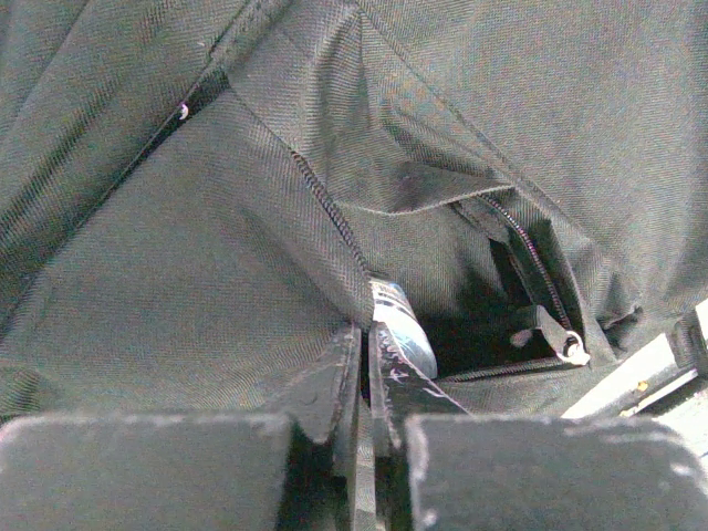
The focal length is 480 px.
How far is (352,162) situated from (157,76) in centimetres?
6.9

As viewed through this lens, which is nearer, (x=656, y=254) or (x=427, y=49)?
(x=427, y=49)

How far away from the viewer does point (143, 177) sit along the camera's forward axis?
5.86 inches

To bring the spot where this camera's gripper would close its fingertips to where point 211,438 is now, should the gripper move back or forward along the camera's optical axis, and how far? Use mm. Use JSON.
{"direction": "back", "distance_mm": 116}

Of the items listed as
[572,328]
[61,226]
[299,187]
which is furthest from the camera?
[572,328]

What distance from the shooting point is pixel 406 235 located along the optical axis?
0.209 metres

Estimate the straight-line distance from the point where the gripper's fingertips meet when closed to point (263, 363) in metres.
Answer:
0.036

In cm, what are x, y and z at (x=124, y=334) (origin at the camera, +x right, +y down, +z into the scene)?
(-7.6, 2.3, 16.0)

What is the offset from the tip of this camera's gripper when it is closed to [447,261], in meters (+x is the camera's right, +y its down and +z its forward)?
(0.039, -0.022, 0.067)

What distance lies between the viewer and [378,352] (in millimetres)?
111

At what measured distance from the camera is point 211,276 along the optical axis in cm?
15.2

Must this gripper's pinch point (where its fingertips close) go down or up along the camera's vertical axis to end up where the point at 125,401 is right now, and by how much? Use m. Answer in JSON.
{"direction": "down", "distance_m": 0.027}

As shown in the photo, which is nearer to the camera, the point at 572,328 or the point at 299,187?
the point at 299,187

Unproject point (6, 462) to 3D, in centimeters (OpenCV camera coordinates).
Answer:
(-2.4, 1.3, 3.3)

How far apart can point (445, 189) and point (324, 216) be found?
0.071m

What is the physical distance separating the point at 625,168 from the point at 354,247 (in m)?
0.145

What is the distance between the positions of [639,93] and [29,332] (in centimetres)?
25.1

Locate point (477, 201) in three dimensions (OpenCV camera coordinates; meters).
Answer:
(0.053, -0.027, 0.201)

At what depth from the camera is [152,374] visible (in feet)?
0.536

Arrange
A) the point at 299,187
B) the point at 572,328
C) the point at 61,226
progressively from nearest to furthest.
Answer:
1. the point at 299,187
2. the point at 61,226
3. the point at 572,328

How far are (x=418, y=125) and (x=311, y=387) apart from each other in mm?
132

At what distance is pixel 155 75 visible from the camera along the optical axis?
138mm

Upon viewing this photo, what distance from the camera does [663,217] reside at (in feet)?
0.688

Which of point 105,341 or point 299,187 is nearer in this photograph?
point 299,187

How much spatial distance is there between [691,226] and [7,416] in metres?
0.294

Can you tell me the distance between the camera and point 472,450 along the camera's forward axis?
32 millimetres

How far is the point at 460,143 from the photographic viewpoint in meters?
0.195
